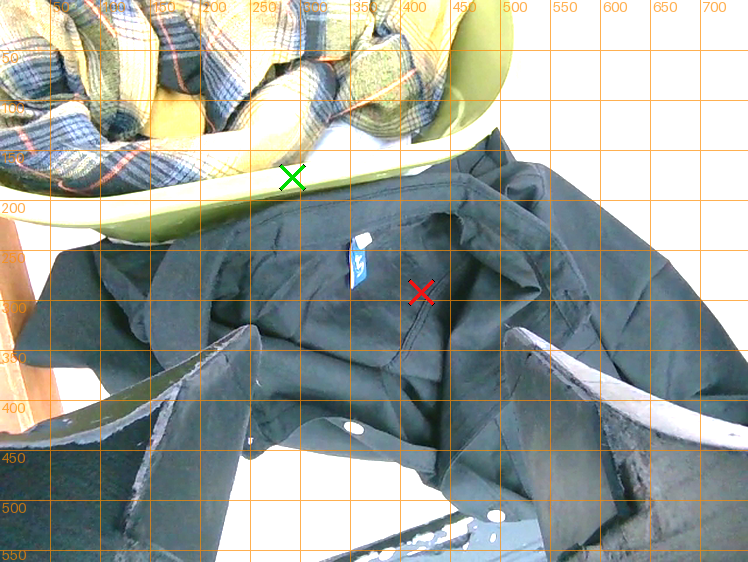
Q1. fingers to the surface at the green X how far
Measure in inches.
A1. 3

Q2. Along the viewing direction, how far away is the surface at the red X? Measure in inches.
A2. 13

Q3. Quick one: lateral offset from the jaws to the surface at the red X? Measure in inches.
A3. 1 to the right

